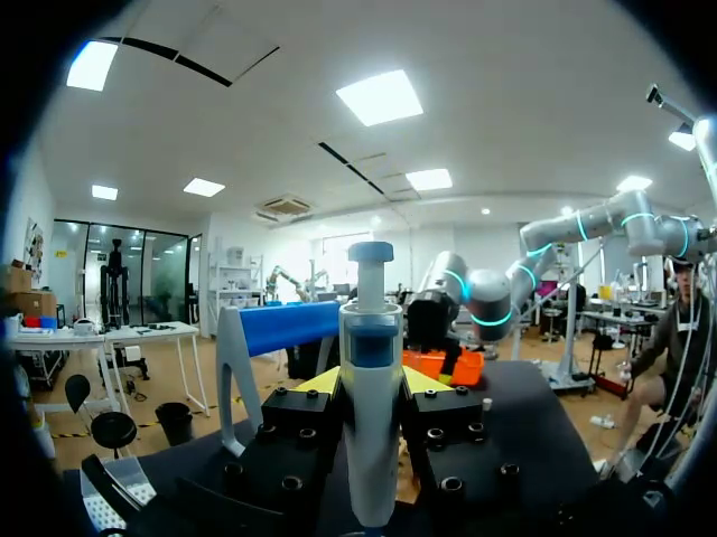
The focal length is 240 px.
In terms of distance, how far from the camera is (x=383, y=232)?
592.6 centimetres

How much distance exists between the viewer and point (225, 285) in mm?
4166

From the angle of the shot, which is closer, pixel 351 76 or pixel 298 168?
pixel 351 76

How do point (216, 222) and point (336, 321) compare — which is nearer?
point (336, 321)

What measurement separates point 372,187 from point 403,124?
1637 mm

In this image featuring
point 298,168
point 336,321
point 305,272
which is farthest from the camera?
point 305,272

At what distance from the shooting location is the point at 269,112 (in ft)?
5.515

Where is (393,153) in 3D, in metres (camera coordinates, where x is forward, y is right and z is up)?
(2.599, 0.289, 1.541)

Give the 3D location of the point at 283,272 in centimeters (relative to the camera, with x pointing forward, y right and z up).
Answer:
(291.4, -110.1, 9.9)

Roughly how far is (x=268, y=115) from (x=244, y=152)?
2.561ft

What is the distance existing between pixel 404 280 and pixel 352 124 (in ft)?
13.529

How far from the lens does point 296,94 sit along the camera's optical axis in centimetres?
150.5

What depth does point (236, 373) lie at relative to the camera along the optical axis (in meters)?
0.258

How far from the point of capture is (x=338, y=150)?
2498 millimetres

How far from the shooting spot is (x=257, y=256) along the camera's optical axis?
5013mm

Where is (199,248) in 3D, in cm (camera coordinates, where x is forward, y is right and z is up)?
(411.5, -363.4, 67.0)

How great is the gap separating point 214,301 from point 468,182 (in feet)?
16.401

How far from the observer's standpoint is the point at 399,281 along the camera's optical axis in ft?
18.825

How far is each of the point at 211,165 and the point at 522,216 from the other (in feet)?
18.703

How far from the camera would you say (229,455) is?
0.908ft

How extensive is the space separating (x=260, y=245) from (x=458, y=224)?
15.349ft

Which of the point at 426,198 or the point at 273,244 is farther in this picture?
the point at 273,244

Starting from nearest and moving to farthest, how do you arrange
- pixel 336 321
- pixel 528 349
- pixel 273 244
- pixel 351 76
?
pixel 336 321
pixel 351 76
pixel 528 349
pixel 273 244
